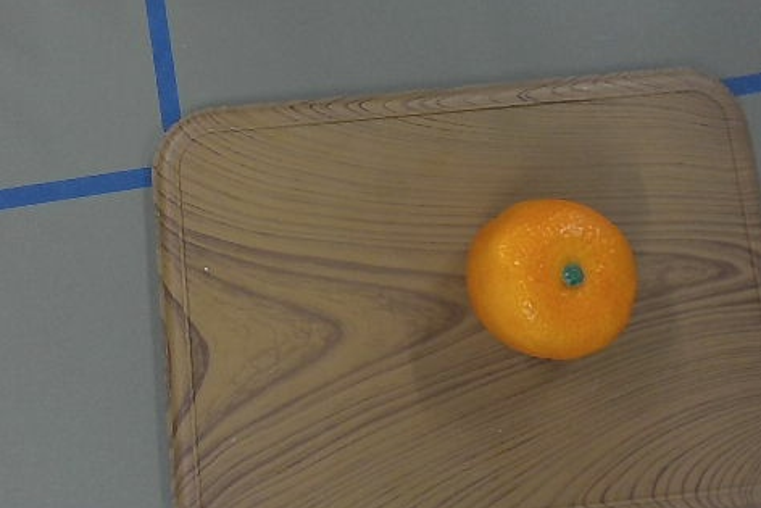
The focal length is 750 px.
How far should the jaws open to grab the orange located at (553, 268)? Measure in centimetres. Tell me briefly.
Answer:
Edge to edge, the orange located at (553, 268) spans 7.1cm.
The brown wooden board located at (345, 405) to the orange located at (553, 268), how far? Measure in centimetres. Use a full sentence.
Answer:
The 3D distance between the brown wooden board located at (345, 405) and the orange located at (553, 268) comes to 11.4cm.
